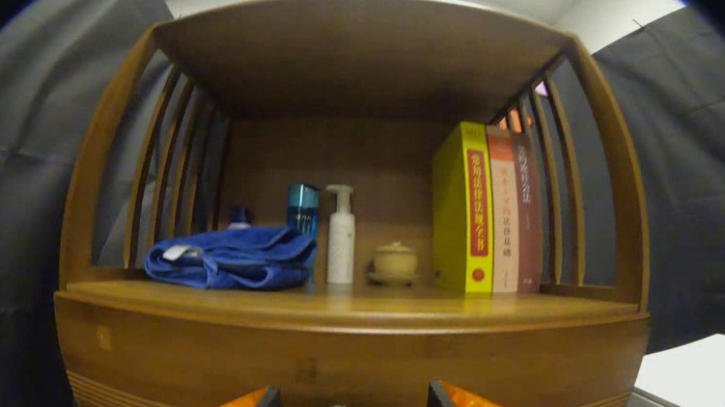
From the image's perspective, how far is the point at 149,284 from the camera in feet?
0.946

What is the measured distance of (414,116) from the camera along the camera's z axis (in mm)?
643

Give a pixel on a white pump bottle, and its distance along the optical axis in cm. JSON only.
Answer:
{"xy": [341, 236], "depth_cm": 53.2}

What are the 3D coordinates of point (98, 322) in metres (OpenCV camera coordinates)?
(-0.232, 0.101, 0.184)

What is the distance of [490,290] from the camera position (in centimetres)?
38.0

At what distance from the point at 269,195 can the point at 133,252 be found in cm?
31.4

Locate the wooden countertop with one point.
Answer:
(349, 302)

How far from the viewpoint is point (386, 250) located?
19.56 inches

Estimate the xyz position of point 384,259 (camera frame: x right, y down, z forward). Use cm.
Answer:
(3.6, 10.2, 49.6)

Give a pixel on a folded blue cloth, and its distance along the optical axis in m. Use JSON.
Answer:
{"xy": [232, 257], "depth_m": 0.302}

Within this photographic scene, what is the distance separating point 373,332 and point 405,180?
1.525ft

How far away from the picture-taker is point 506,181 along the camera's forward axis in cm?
43.0

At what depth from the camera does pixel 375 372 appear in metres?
0.177

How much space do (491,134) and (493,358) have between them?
0.387 metres

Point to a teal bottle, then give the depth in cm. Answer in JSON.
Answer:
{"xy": [302, 207], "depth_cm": 53.0}

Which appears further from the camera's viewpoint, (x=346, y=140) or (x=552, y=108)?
(x=346, y=140)

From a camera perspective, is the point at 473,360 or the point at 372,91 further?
the point at 372,91

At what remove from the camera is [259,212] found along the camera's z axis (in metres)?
0.596

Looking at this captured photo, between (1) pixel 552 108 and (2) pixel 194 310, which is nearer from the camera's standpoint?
(2) pixel 194 310

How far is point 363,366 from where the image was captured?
0.584 feet

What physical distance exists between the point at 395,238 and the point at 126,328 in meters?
0.473

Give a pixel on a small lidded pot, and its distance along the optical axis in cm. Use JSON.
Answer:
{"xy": [395, 262], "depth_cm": 49.0}
